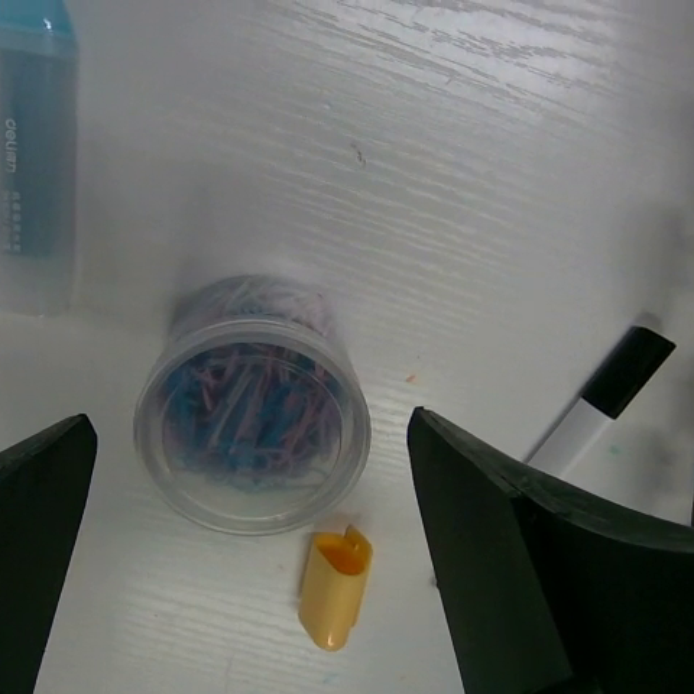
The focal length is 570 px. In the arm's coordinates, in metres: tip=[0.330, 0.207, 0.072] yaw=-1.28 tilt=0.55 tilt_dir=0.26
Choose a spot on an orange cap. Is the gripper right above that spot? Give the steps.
Orange cap: pixel (340, 557)
Where the gripper would land: (250, 425)
Error right in the picture ≈ 0.029 m
Error up in the picture ≈ -0.072 m
Picture right, in the arm's axes = (cos(yaw), sin(yaw)) = (cos(-1.28), sin(-1.28)) = (0.287, -0.958)
Picture up, in the arm's axes = (-sin(yaw), cos(yaw)) = (0.958, 0.287)
Move = error right × picture right + error up × picture up = 0.029 × (0.287, -0.958) + (-0.072) × (0.958, 0.287) = (-0.061, -0.048) m
New position = tip + move = (0.330, 0.207) + (-0.061, -0.048) = (0.269, 0.159) m
Length of the move = √((-0.061)² + (-0.048)²) = 0.078 m
Lined up (within 0.02 m)? 0.078 ≥ 0.02, so no
